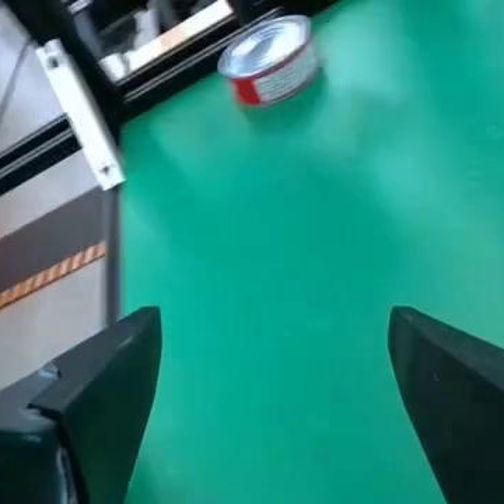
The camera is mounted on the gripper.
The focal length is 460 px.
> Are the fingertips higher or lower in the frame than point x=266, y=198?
Lower.
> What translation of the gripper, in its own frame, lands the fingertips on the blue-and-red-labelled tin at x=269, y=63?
Right by 1.6cm; up by 7.0cm; forward by 32.6cm.
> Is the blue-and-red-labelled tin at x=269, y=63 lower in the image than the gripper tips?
No.
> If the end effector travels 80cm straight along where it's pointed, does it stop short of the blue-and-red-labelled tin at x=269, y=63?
No.
